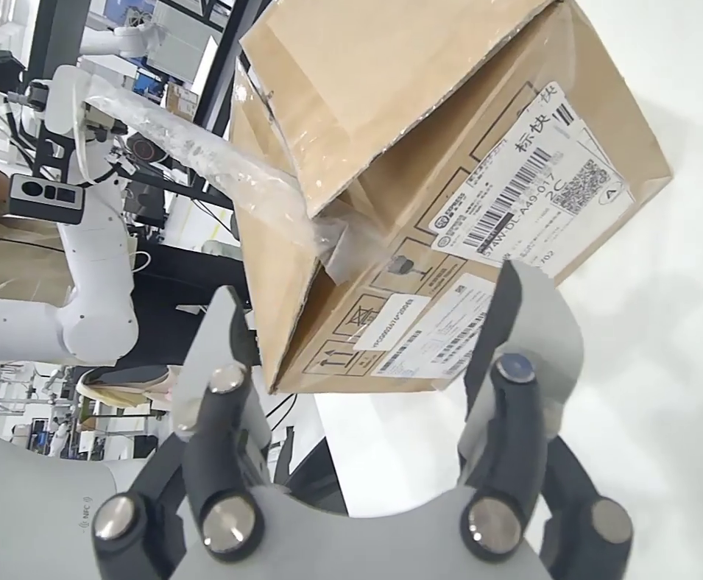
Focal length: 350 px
What's the camera depth reading for point (77, 579) in mm?
=> ~386 mm
What depth does the camera see point (364, 174) at in mm?
=> ~181 mm
What is the depth value of point (40, 474) in mm?
=> ~419 mm
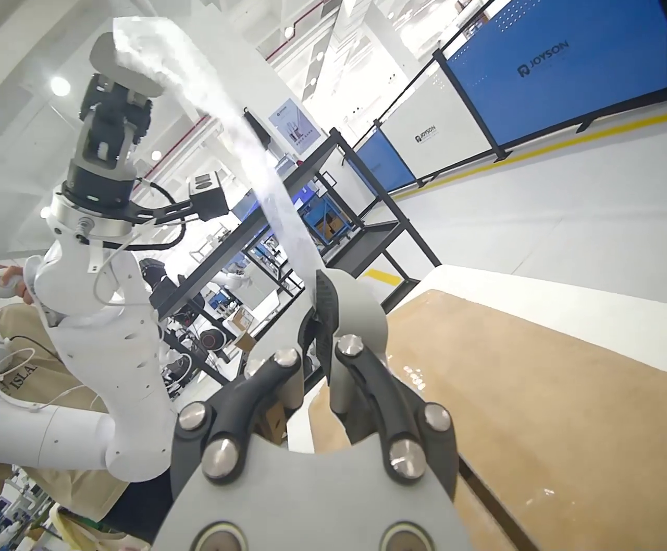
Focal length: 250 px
What's the camera depth reading for point (457, 309) in mm?
=> ~264 mm
What depth does the camera see point (470, 341) at in mm?
=> ~217 mm
What is the depth value of point (104, 64) in mm?
=> ~178 mm
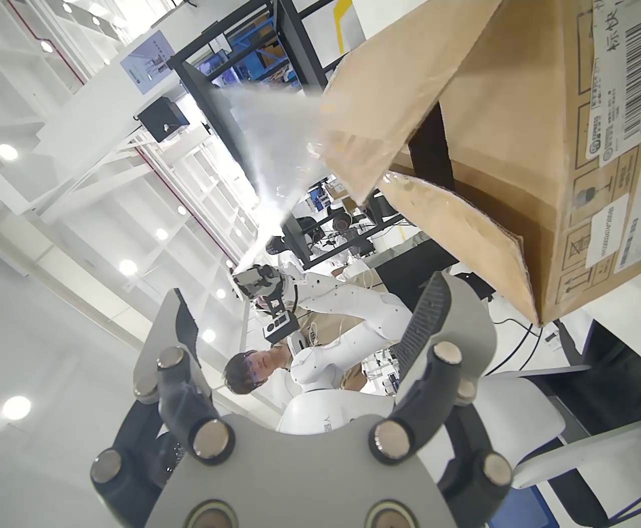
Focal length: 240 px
What's the camera depth reading for point (402, 194) in mm?
=> ~343 mm
What depth does the camera see point (162, 400) at in mm?
=> ~67 mm
What is the depth value of point (274, 330) in mm?
=> ~458 mm
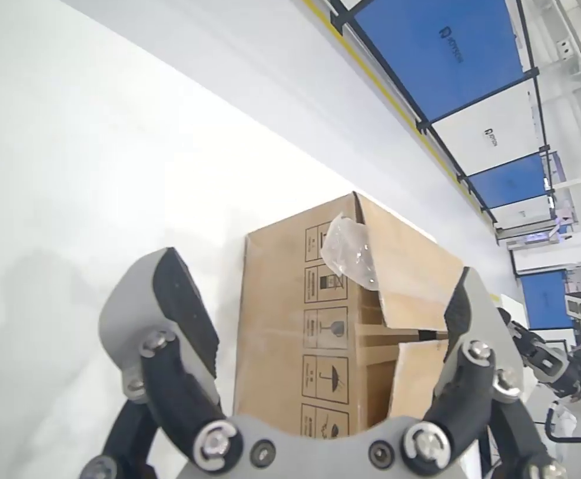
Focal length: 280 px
What's the camera depth reading for point (183, 238) in mm?
=> ~302 mm
What depth does the camera see point (252, 412) at in mm?
=> ~262 mm
What is the depth value of point (300, 143) in mm?
=> ~1472 mm
